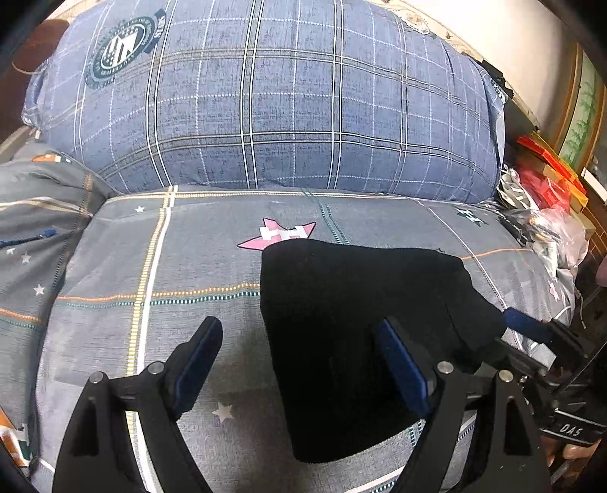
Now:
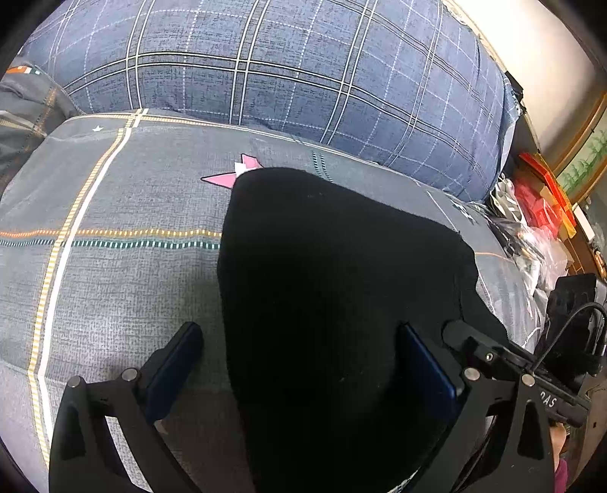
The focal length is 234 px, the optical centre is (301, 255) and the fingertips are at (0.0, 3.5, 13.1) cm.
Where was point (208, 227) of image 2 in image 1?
[249, 281]
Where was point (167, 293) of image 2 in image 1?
[227, 328]
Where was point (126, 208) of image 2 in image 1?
[186, 274]
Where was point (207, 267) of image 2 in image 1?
[253, 308]
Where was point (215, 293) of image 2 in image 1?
[260, 324]
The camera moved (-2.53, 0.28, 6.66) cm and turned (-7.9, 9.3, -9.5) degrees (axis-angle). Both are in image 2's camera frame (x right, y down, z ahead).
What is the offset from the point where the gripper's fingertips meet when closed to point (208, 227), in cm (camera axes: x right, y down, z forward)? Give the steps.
Match in image 1: (249, 281)
Lens distortion: too large to triangulate
Depth by eye ≈ 15.1 cm
Right of the camera ≈ -6.3 cm
Down from the camera ≈ -1.9 cm
Offset = (right, down, depth) − fingertips = (-6.3, -1.9, 15.1) − (0.0, 3.5, 13.1) = (-6.3, -5.4, 2.0) cm
Between the fingers? no
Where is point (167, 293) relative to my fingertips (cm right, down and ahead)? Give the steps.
Match in image 1: (227, 328)
Lens distortion: too large to triangulate
Depth by eye ≈ 11.6 cm
Right of the camera ≈ -7.6 cm
Down from the camera ≈ 2.2 cm
Offset = (right, down, depth) − fingertips = (-7.6, 2.2, 11.6) − (0.0, 3.5, 13.1) = (-7.6, -1.3, -1.5) cm
Between the fingers? no
